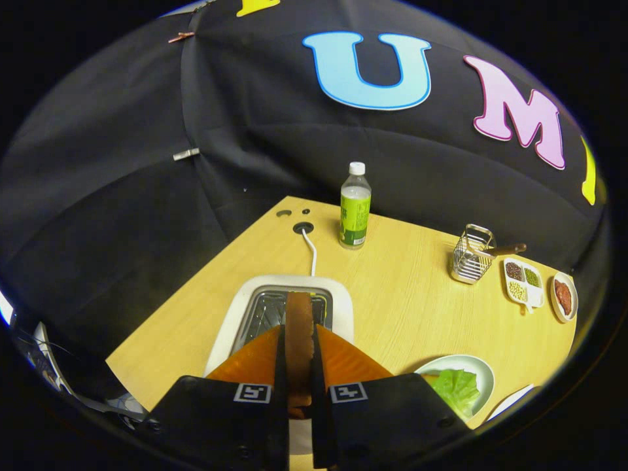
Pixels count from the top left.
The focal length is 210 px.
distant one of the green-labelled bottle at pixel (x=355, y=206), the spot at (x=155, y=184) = the spot at (x=155, y=184)
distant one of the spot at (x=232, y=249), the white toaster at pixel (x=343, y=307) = the spot at (x=232, y=249)
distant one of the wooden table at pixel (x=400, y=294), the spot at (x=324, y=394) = the wooden table at pixel (x=400, y=294)
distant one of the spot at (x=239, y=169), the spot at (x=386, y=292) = the spot at (x=239, y=169)
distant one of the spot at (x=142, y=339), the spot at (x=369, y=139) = the spot at (x=369, y=139)
